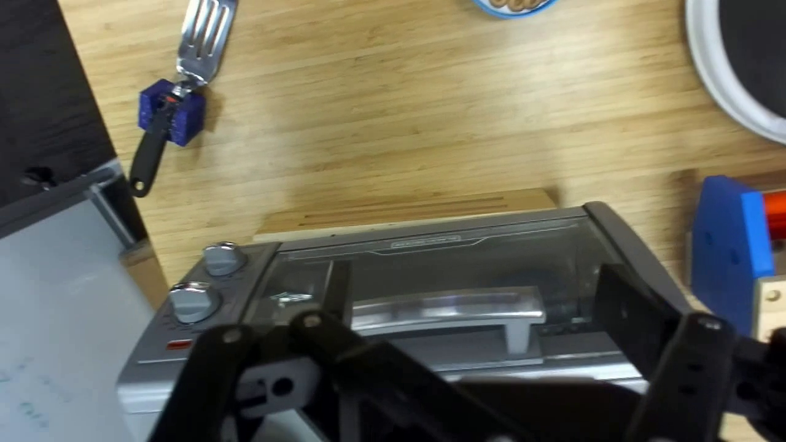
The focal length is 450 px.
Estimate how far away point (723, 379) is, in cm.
8.8
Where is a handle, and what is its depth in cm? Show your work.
Position in the image: (145, 163)
Edges: (135, 196), (168, 94)
Apparent span = sqrt((168 - 135)^2 + (196 - 94)^2) = 107 px
True span: about 11.2 cm
Depth = focal length * true span / apparent span = 450 * 11.2 / 107 = 47.1 cm
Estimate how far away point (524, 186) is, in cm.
47.9
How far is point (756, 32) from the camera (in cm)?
38.6
